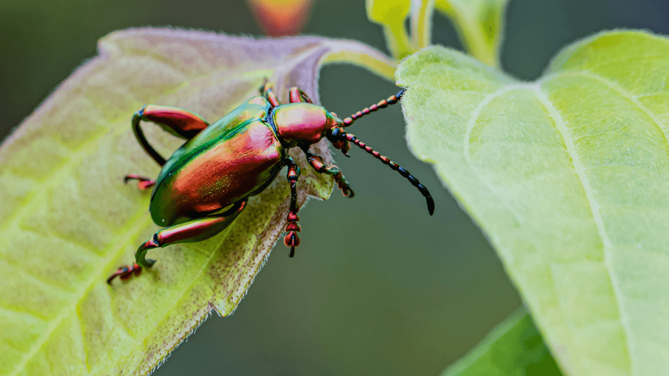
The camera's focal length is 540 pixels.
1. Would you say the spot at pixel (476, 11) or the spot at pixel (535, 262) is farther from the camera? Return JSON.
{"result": "spot at pixel (476, 11)"}
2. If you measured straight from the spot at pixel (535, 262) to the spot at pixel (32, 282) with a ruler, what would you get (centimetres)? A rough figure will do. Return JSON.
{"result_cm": 3}
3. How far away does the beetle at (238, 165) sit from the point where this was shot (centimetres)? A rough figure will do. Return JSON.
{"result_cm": 4}
